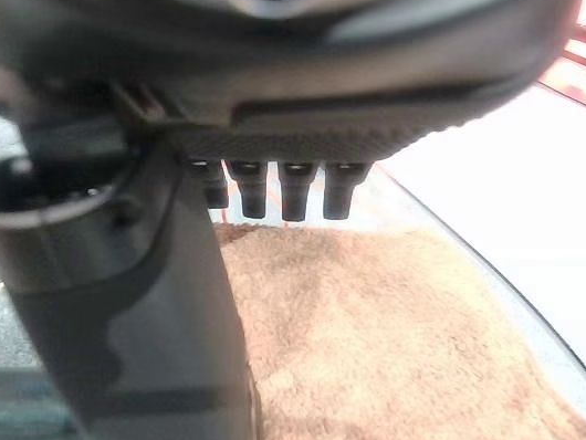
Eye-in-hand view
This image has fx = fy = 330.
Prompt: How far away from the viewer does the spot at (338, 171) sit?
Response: ~0.129m

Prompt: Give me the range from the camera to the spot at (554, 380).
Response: ~0.193m

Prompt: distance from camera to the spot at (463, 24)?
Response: ~0.049m

